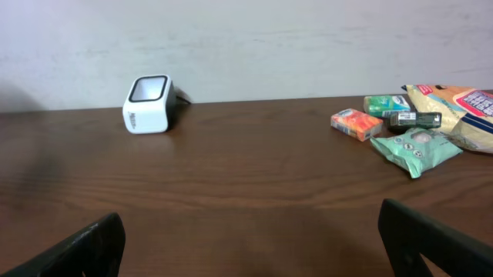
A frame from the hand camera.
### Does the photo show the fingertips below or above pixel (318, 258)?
above

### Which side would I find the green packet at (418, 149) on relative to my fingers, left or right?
right

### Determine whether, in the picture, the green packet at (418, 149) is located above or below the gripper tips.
above

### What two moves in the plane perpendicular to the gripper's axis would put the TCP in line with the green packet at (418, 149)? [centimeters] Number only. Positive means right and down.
(24.2, 8.8)

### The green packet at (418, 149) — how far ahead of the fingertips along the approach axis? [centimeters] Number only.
23.7

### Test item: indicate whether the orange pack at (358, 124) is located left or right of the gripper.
right

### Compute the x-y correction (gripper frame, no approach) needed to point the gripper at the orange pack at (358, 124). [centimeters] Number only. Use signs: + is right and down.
(19.1, 8.4)

